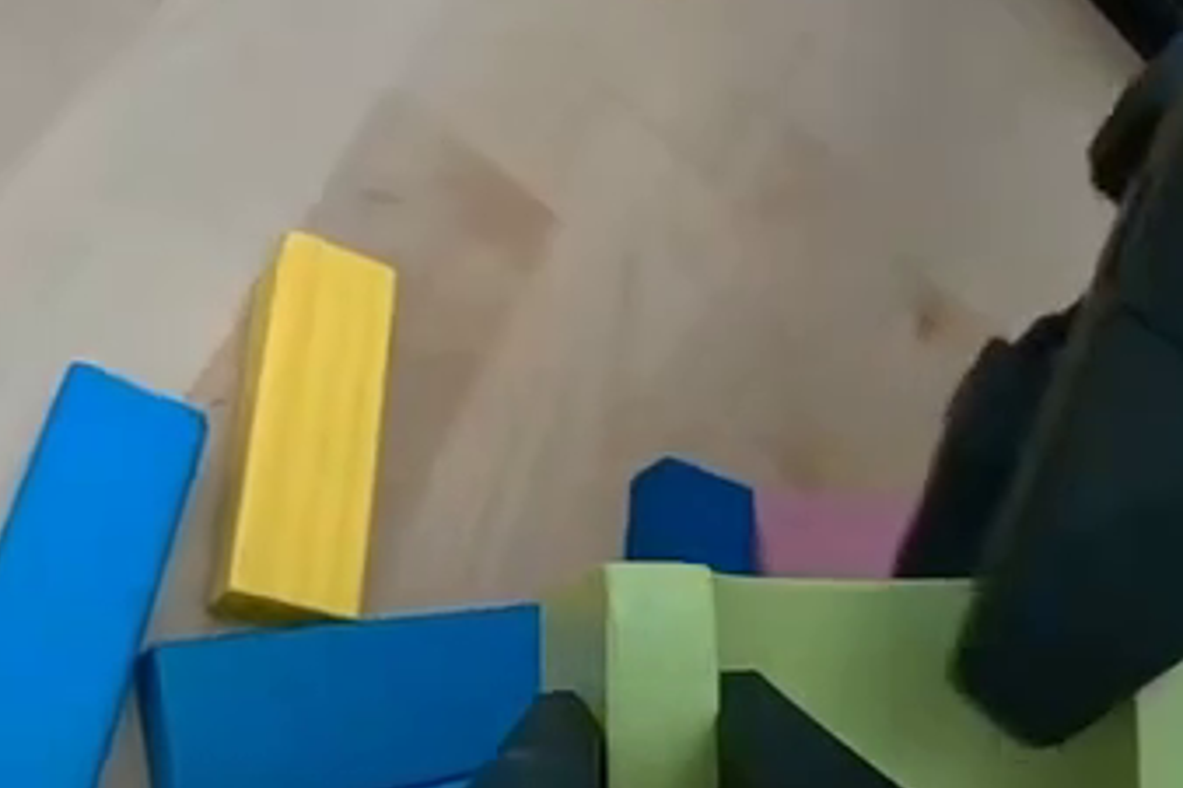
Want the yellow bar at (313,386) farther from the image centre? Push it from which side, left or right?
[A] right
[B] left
A
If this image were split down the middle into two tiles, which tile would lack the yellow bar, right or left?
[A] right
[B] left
A
